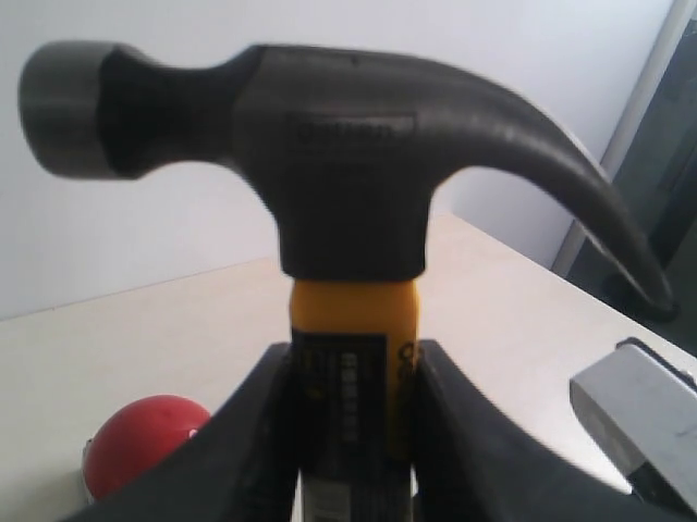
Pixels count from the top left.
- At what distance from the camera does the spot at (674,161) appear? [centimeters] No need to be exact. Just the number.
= 149
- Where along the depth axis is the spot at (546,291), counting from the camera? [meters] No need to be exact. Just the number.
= 0.78
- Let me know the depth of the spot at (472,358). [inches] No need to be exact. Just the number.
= 24
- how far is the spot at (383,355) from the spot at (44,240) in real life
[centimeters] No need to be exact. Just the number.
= 50
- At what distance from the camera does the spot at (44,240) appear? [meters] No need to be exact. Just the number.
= 0.50
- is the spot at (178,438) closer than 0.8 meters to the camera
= yes
